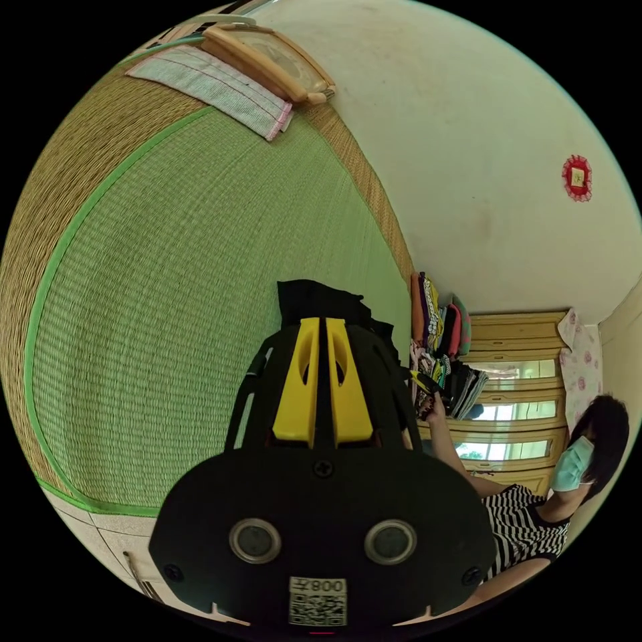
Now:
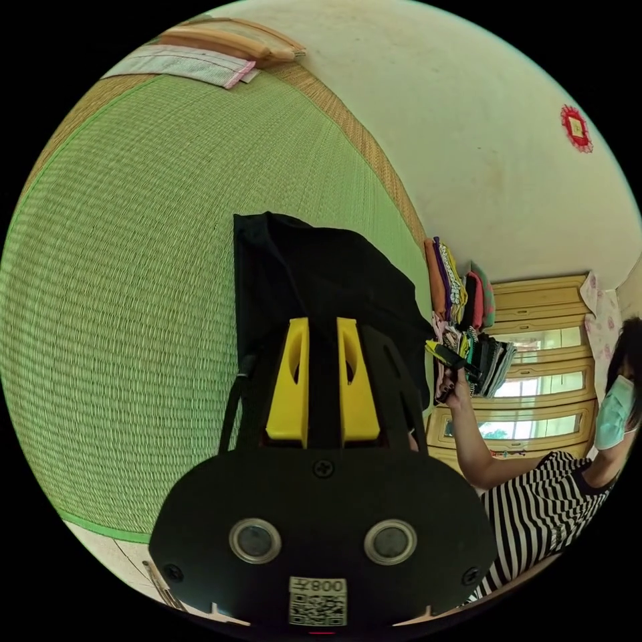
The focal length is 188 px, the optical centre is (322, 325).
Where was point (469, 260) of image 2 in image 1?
[451, 293]
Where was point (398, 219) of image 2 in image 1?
[389, 259]
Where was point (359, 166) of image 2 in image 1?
[363, 214]
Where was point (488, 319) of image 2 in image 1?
[463, 348]
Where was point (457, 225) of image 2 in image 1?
[444, 261]
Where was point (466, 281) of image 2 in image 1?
[446, 312]
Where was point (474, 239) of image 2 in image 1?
[458, 275]
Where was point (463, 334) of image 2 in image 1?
[436, 361]
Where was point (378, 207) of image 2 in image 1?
[373, 252]
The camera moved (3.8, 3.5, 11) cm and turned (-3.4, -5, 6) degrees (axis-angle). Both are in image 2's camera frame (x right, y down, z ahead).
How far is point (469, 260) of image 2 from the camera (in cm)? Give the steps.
Same point in image 1: (451, 293)
Lens distortion: too large to triangulate
Estimated depth: about 125.6 cm
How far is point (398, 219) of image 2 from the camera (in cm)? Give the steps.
Same point in image 1: (389, 259)
Lens distortion: too large to triangulate
Estimated depth: about 62.4 cm
